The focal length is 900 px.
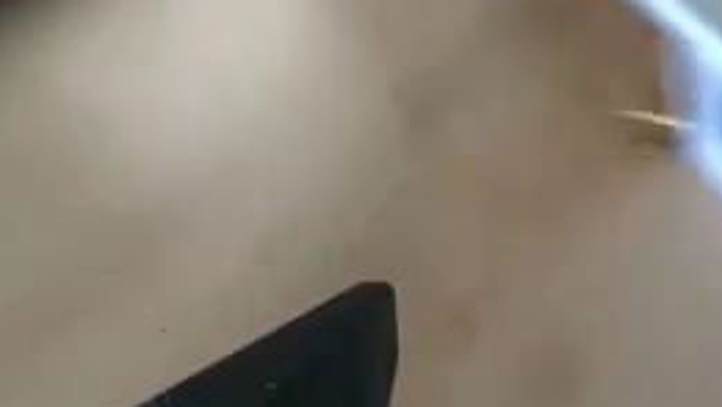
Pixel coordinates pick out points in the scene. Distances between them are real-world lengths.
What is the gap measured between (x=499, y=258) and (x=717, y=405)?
0.070 m

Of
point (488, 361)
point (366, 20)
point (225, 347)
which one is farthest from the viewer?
point (366, 20)

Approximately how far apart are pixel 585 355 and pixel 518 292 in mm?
26

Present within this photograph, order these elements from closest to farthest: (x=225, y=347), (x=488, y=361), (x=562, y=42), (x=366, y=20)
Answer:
1. (x=488, y=361)
2. (x=225, y=347)
3. (x=562, y=42)
4. (x=366, y=20)

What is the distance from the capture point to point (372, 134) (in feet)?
0.932

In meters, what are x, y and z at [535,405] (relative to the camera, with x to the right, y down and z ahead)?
(0.040, 0.047, 0.206)

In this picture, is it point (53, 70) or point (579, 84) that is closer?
point (579, 84)

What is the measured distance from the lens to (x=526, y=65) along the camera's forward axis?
282 mm

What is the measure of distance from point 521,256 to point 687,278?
0.145 feet

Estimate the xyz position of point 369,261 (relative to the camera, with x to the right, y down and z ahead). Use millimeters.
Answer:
(3, 16, 251)

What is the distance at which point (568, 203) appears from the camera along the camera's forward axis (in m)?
0.240

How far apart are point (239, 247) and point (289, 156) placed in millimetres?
35

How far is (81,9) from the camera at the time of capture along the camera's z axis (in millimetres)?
384

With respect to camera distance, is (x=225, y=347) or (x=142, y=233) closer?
(x=225, y=347)

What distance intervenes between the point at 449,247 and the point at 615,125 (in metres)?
0.061

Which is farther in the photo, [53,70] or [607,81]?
[53,70]

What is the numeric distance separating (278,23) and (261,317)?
129 mm

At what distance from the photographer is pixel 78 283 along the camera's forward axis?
0.924ft

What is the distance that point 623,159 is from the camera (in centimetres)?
24.4

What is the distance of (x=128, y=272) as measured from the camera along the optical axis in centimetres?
27.8

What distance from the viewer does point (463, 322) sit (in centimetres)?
22.7

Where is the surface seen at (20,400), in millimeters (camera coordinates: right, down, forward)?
(-85, 51, 259)

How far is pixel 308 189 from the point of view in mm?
276
